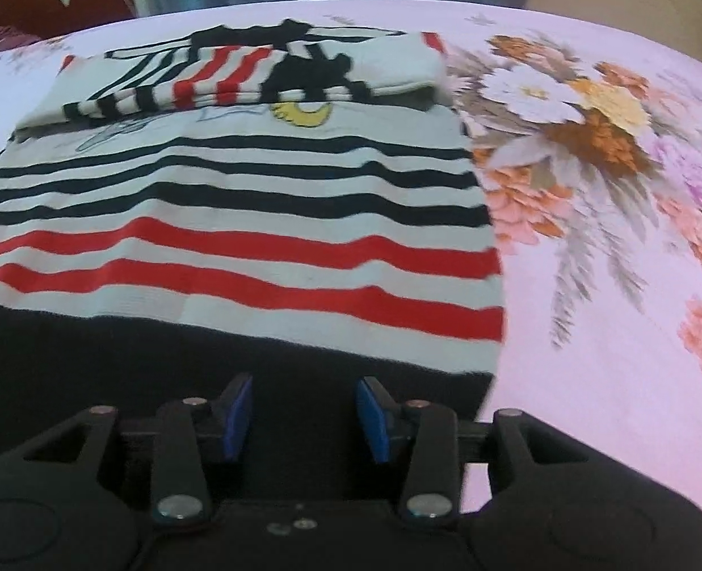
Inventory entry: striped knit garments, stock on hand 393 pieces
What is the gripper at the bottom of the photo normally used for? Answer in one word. Grasping
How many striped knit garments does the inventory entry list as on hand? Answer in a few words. 393 pieces
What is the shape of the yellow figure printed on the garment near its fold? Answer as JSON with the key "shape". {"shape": "crescent"}
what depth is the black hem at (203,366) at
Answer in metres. ~0.176 meters
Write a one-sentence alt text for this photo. A black gripper faces a partly folded striped garment lying on a pink floral cloth.
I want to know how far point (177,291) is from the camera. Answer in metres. ~0.197 meters
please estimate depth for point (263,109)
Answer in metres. ~0.319 meters
